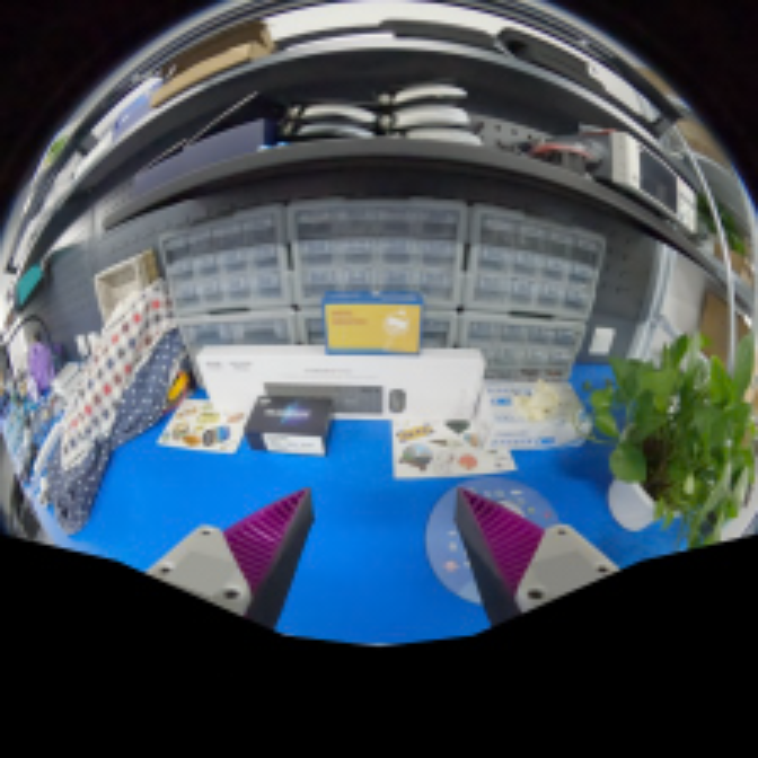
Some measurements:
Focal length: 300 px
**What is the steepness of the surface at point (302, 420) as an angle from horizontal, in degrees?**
About 2 degrees

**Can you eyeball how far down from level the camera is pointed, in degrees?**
About 36 degrees

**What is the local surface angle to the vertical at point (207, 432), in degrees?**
About 90 degrees

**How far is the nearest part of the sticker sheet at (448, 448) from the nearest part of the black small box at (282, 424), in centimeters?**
About 10.8 centimetres

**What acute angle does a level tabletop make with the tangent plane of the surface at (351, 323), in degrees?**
About 85 degrees

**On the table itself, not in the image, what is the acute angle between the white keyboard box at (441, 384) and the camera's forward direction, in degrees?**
About 88 degrees

